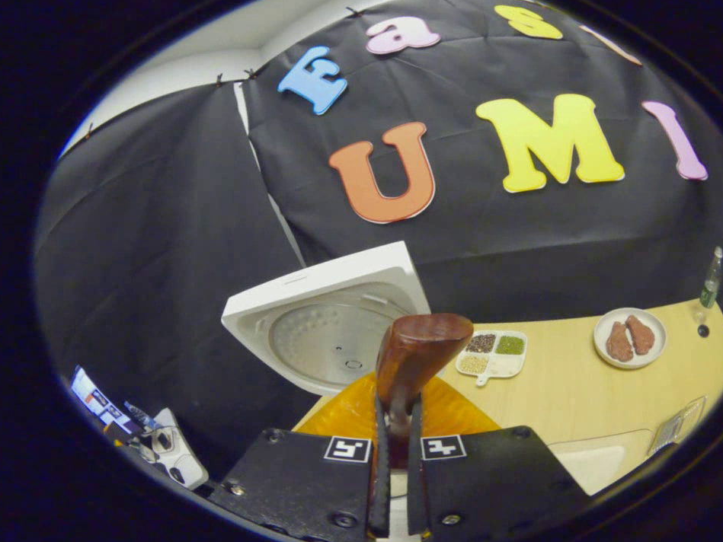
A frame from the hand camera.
The segment joining the surface at (440, 334) and the surface at (587, 224) has a length of 66 cm.
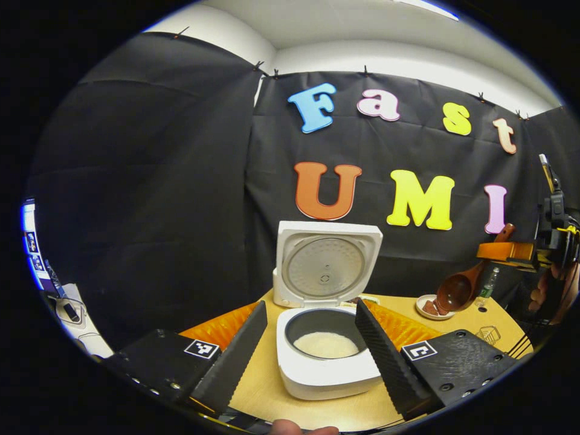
The segment joining the surface at (386, 263) and the surface at (428, 116) has a length of 85 cm.
